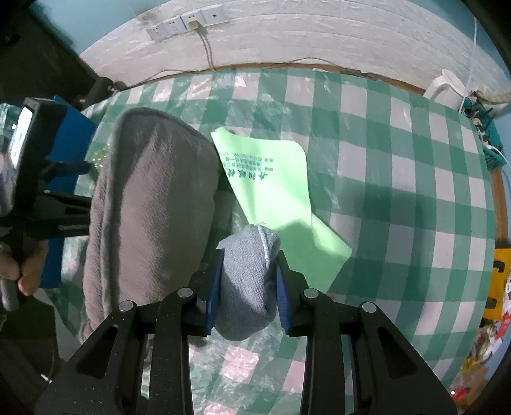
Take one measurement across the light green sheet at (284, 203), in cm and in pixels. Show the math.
Physical size ≈ 5.7 cm
Edge pixels: (248, 221), (308, 192)
Apparent size = √((308 − 248)² + (221 − 192)²) = 67 px
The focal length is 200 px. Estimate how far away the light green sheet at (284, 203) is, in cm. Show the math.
Depth = focal length × physical size / apparent size = 200 × 5.7 / 67 = 17.0 cm
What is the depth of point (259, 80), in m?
0.184
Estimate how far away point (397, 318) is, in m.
0.120
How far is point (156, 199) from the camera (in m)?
0.122
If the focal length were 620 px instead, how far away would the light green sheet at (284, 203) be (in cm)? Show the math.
Depth = focal length × physical size / apparent size = 620 × 5.7 / 67 = 52.7 cm
